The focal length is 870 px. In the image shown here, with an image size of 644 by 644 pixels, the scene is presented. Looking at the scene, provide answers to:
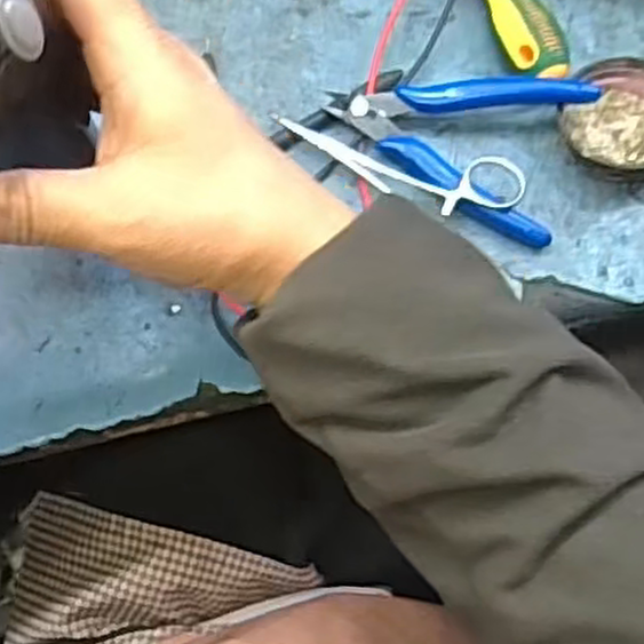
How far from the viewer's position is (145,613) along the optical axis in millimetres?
492

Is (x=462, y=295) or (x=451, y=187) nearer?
(x=462, y=295)

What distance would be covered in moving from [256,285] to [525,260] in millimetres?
177

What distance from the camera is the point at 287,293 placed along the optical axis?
0.29 metres

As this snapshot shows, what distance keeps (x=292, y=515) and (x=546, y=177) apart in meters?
0.24

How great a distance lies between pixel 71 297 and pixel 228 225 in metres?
0.15

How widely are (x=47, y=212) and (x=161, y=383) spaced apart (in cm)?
13.7

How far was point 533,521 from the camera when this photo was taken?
0.971 feet

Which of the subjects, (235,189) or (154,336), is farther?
(154,336)

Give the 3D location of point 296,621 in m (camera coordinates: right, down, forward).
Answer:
(-0.012, 0.133, 0.389)

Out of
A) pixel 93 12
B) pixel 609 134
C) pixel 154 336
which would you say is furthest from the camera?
pixel 609 134

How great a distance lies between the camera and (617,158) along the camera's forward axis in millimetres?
442

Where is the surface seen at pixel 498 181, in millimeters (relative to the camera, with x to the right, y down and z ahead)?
(85, -70, 445)

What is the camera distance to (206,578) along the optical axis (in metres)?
0.50

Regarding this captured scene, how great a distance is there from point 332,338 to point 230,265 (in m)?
0.04

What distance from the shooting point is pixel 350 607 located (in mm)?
398

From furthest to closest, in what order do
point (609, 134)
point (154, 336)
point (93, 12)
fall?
point (609, 134)
point (154, 336)
point (93, 12)

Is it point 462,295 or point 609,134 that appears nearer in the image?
point 462,295

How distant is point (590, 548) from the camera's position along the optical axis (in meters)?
0.30

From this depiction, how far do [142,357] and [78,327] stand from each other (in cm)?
3.4

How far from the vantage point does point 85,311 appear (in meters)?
0.40

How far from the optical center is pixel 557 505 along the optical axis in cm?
29.4

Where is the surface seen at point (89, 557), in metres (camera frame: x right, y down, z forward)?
(-0.138, 0.140, 0.501)
